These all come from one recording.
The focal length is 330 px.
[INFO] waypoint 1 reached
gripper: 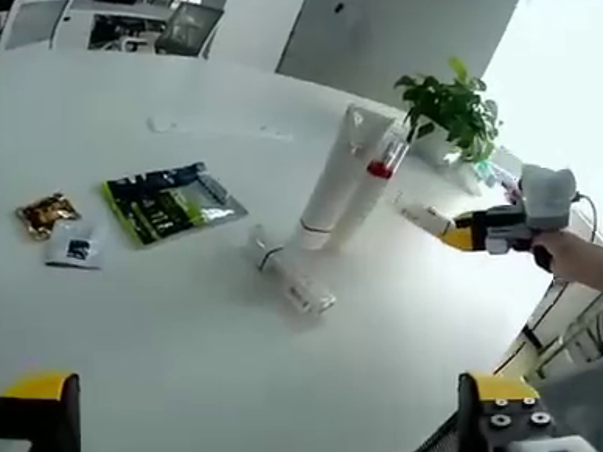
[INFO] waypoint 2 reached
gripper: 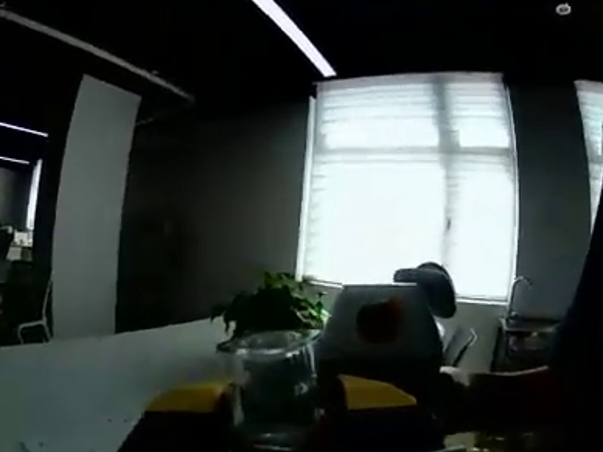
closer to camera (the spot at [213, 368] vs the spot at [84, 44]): the spot at [213, 368]
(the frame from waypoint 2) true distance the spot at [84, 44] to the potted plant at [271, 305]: 2637 millimetres
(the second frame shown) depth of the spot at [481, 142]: 2234 millimetres
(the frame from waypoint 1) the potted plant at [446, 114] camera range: 927 millimetres
